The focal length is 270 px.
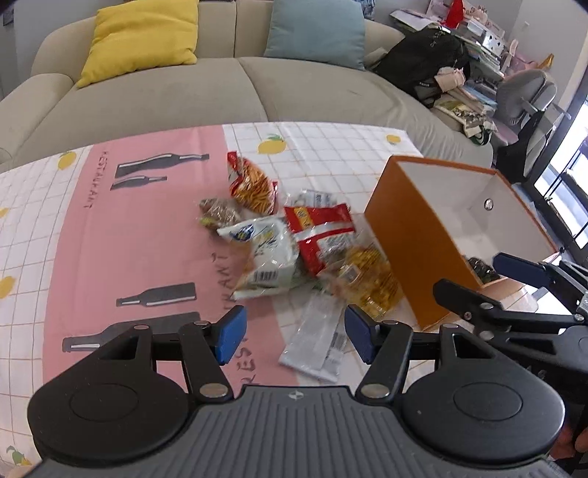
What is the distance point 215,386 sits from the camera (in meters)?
0.062

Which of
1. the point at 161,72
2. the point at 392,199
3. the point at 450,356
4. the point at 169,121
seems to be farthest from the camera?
the point at 161,72

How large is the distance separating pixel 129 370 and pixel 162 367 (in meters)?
0.214

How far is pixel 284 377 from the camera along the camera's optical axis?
0.851 ft

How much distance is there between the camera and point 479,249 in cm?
44.3

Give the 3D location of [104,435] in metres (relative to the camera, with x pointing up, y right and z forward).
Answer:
(-0.040, -0.040, 0.036)

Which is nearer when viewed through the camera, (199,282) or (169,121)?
(199,282)

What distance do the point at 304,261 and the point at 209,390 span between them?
24.9 centimetres

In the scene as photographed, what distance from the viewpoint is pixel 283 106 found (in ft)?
2.159

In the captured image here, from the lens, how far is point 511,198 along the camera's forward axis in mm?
408

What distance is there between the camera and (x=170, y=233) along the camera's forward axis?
1.127 ft

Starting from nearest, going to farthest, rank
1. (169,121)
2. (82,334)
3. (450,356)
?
(450,356)
(82,334)
(169,121)

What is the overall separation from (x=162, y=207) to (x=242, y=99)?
43.7 cm

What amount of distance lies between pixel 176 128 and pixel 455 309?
59.9cm

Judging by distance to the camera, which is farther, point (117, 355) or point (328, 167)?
point (328, 167)

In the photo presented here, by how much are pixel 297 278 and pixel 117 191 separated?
0.326 meters

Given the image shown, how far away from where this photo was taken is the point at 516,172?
104.6cm

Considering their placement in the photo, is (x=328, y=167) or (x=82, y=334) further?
(x=328, y=167)

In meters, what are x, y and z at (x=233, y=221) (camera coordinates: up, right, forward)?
(0.030, -0.078, 0.337)

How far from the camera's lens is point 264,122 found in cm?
60.2

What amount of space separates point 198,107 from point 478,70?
1271 millimetres

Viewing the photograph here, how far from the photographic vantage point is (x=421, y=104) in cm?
93.3

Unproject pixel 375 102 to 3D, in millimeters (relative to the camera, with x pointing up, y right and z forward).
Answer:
(462, 258, 772)
